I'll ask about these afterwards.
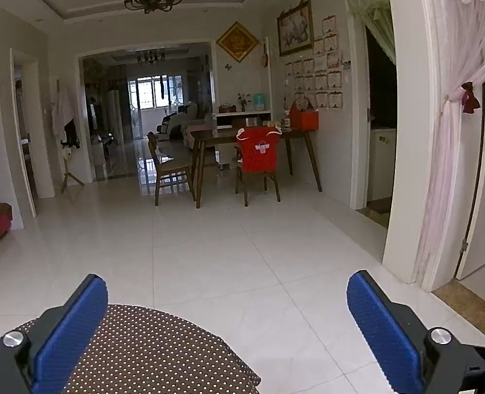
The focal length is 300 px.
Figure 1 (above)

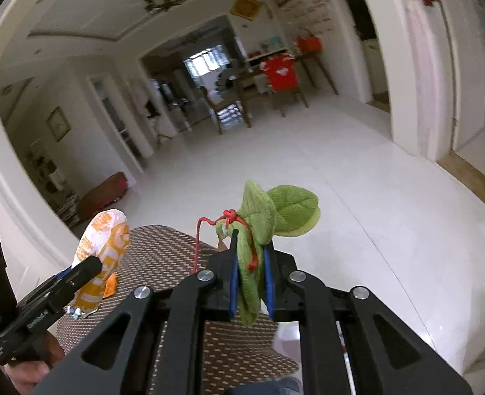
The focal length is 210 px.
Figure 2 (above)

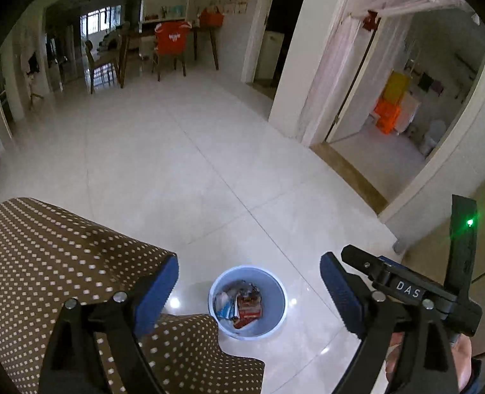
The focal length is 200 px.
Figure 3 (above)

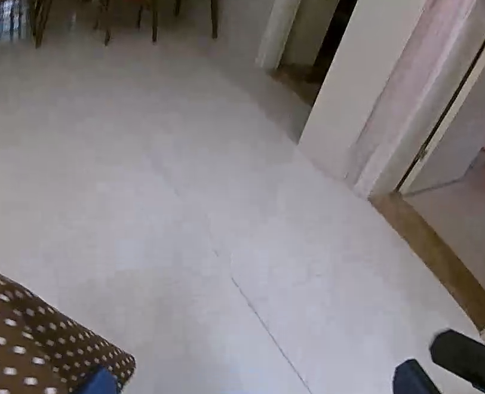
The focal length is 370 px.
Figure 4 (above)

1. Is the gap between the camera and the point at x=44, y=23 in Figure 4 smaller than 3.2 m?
Yes
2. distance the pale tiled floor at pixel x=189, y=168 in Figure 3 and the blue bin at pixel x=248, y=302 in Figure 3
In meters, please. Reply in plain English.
It's about 0.89 m.
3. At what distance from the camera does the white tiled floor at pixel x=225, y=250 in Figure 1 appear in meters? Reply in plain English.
Close to 2.39 m.
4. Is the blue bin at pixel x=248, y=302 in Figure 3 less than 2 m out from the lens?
Yes
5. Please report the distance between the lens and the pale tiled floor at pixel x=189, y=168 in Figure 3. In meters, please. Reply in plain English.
Somewhere near 1.24 m.
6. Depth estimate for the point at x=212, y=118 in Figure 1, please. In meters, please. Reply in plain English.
Somewhere near 4.76 m.
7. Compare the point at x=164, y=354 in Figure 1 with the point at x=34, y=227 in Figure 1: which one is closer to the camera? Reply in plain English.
I'd say the point at x=164, y=354 in Figure 1.
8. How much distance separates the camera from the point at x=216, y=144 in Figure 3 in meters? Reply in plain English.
1.43 m, roughly.
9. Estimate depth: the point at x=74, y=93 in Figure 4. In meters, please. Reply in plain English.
It's roughly 1.84 m from the lens.
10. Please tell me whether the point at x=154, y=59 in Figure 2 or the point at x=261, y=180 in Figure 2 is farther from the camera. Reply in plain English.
The point at x=154, y=59 in Figure 2, by depth.
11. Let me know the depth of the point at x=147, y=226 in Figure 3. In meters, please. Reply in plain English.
It's about 0.94 m away.
